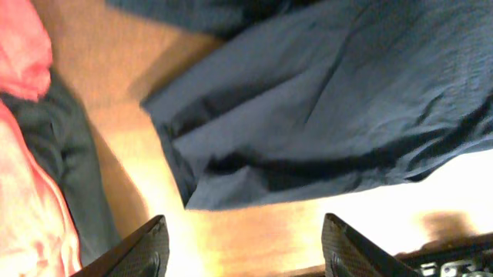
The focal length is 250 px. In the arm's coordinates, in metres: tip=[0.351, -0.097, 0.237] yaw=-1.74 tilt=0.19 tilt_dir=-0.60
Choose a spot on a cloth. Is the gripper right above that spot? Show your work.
Cloth: pixel (337, 102)
Going straight down, the gripper lands at: (231, 112)
Offset right in the picture ≈ 0.144 m
Offset up in the picture ≈ 0.013 m
Picture right, in the arm's axes = (cos(yaw), sin(yaw)) = (cos(-1.74), sin(-1.74)) = (-0.168, -0.986)
Picture up, in the arm's axes = (-sin(yaw), cos(yaw)) = (0.986, -0.168)
Move = offset right × picture right + offset up × picture up = 0.144 × (-0.168, -0.986) + 0.013 × (0.986, -0.168) = (-0.011, -0.144) m
New position = tip + move = (0.351, -0.097) + (-0.011, -0.144) = (0.340, -0.241) m
Length of the move = √((-0.011)² + (-0.144)²) = 0.144 m
Lined up (within 0.02 m)? 0.144 ≥ 0.02, so no
